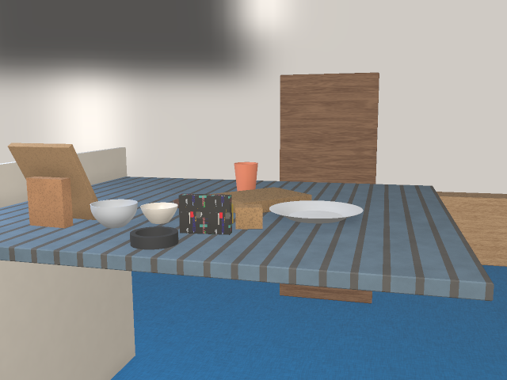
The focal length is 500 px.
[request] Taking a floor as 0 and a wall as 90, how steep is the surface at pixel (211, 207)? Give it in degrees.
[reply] 90 degrees.
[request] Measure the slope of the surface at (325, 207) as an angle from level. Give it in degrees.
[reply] 19 degrees.
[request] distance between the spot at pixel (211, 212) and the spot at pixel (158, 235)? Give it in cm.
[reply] 12.4 centimetres.
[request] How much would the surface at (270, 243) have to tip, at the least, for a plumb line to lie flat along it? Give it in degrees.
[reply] 90 degrees.
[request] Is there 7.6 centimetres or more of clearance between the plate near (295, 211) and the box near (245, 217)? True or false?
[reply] False.
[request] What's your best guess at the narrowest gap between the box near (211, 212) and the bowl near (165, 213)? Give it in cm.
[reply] 7.2 centimetres.
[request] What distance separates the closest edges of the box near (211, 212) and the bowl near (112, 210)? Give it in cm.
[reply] 12.2 centimetres.
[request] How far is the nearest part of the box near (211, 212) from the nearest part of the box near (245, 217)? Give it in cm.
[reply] 3.2 centimetres.
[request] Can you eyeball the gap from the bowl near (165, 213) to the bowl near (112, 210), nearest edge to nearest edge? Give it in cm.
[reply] 0.9 centimetres.
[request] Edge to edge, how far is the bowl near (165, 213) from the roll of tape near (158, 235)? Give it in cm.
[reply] 10.9 centimetres.
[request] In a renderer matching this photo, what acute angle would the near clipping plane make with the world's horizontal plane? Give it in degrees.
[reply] 81 degrees.
